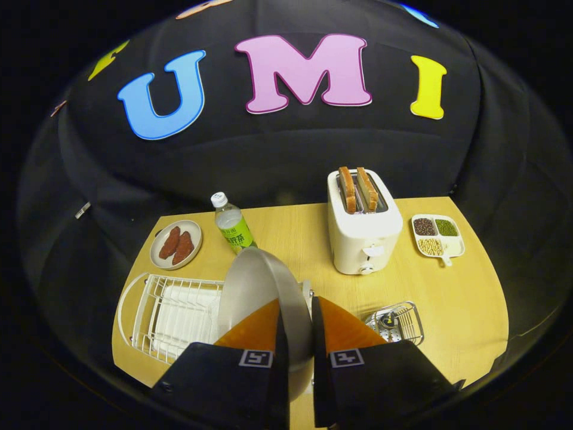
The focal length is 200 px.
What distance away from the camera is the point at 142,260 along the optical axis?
0.52 meters

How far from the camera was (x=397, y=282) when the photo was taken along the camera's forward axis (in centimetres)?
36.5

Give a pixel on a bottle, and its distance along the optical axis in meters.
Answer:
[231, 226], 0.376 meters

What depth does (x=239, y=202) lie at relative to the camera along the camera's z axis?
2.161 ft

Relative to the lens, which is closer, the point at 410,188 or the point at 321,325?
the point at 321,325

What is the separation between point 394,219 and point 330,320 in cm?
26.6

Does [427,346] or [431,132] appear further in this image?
[431,132]

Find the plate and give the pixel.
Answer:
(259, 292)

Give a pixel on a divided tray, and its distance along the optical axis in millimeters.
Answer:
[438,235], 409 millimeters

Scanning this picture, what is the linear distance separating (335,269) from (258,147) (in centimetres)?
41.5

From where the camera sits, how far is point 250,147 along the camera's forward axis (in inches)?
20.06

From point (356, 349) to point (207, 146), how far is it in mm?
583

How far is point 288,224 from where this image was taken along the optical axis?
1.847 feet

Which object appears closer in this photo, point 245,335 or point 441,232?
point 245,335

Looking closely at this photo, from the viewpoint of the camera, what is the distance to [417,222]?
0.46 metres

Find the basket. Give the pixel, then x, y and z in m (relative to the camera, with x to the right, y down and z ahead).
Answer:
[398,322], at (0.207, 0.233, 0.269)

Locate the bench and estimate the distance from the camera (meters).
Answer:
(453, 286), 0.308 meters

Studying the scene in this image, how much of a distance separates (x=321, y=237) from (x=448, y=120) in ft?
2.14

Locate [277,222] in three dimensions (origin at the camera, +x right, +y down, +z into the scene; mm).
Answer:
(-26, 25, 576)

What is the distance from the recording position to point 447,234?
1.326 feet

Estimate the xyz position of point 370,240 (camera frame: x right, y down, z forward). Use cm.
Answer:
(14.0, 4.9, 30.1)

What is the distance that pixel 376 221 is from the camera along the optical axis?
1.004ft

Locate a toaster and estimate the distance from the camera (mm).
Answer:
[363, 229], 300 mm
